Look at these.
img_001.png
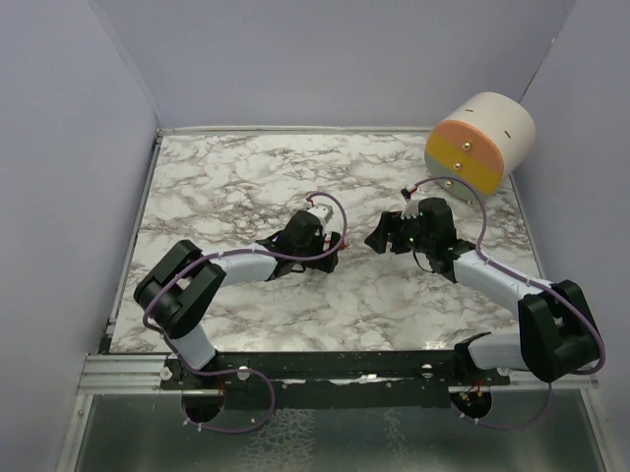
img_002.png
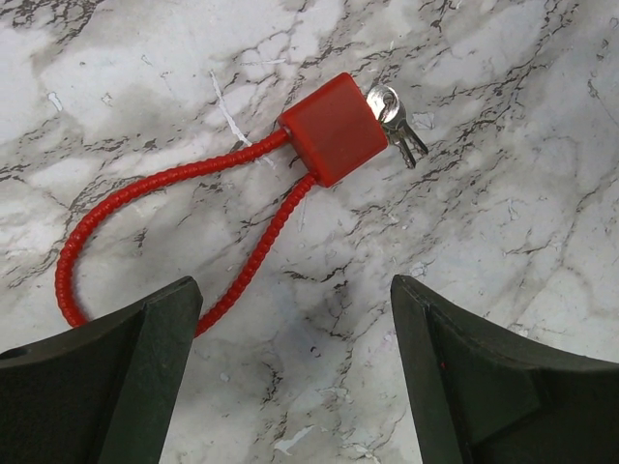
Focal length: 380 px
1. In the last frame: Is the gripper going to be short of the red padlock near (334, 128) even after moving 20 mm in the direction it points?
yes
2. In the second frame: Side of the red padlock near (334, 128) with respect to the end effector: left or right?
right
